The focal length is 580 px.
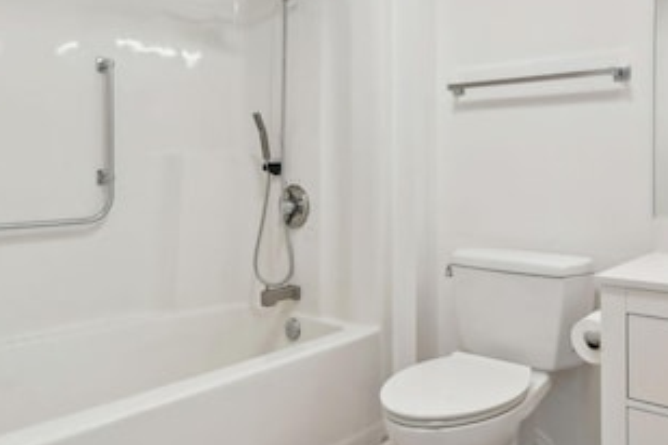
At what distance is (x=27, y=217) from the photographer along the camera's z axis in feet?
7.33

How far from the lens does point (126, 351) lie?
2.42m

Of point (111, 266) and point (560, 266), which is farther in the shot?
point (111, 266)

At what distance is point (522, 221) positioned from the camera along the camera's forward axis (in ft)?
6.49

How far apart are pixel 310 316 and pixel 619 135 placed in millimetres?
1378

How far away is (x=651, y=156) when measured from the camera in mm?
1655

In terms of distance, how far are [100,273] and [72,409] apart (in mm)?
493

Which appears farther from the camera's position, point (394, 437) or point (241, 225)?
point (241, 225)

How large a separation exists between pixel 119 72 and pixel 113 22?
0.63 ft

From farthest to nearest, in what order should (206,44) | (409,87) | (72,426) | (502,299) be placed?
(206,44), (409,87), (502,299), (72,426)

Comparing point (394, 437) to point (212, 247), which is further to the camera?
point (212, 247)

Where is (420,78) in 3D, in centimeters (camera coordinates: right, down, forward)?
(34, -55, 216)

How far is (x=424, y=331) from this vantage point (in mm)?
2251

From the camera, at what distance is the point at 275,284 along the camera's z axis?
2631 millimetres

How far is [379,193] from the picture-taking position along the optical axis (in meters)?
2.19

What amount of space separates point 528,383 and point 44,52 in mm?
1993

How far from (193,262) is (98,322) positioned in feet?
1.44

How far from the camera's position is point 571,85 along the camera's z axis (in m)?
1.81

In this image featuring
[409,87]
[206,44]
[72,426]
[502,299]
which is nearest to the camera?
[72,426]

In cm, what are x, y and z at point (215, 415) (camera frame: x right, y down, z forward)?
(-31, 53, 172)

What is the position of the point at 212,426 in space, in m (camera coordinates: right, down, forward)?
(-0.31, 0.56, 1.72)

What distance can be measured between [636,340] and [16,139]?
2.08 m

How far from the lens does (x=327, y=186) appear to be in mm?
2401
